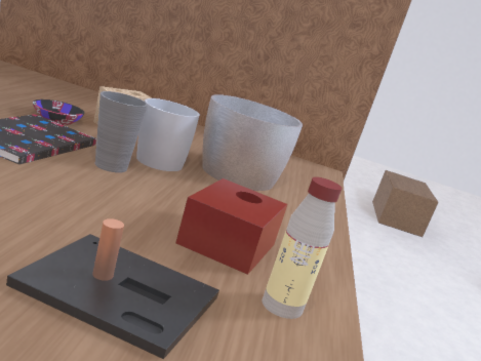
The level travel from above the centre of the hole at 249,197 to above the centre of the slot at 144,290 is 20.1 centimetres.
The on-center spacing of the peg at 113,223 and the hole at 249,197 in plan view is 21.3 centimetres.
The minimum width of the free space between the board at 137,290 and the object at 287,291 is 4.9 centimetres.
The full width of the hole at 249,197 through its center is 3.4 centimetres.
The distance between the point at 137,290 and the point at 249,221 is 14.7 centimetres.
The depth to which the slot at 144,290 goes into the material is 0.6 centimetres.
